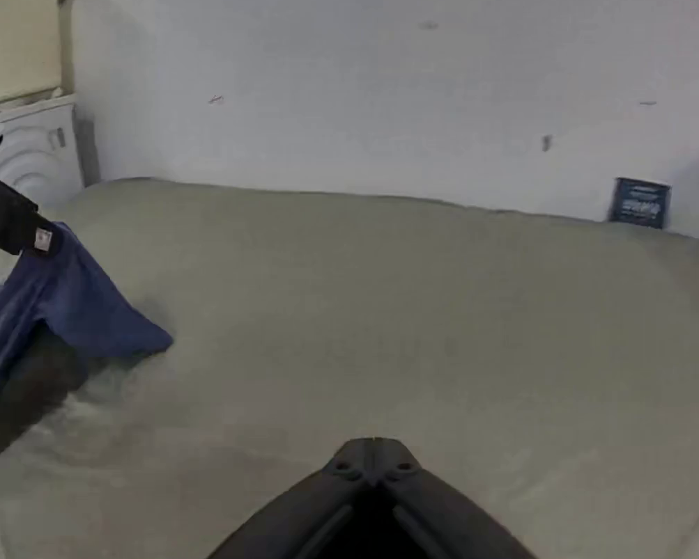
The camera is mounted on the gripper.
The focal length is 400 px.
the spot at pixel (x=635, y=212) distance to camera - 35.9 inches
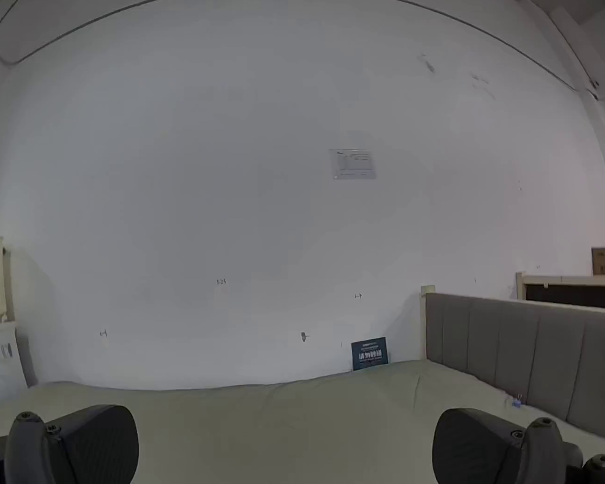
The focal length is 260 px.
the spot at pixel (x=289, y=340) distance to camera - 43.9 inches
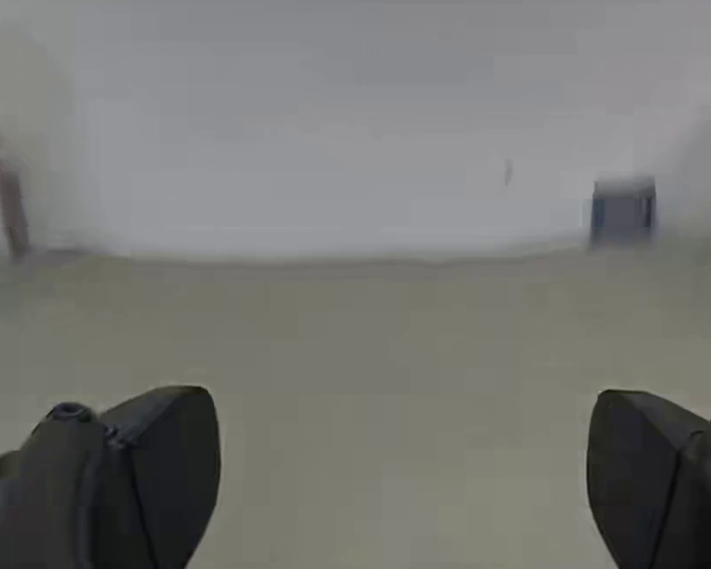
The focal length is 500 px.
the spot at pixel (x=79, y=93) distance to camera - 52.5 inches
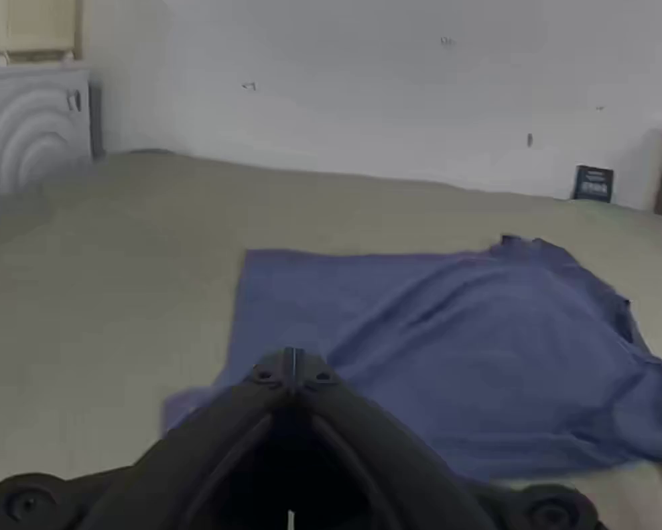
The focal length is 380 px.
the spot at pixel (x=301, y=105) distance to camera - 45.9 inches
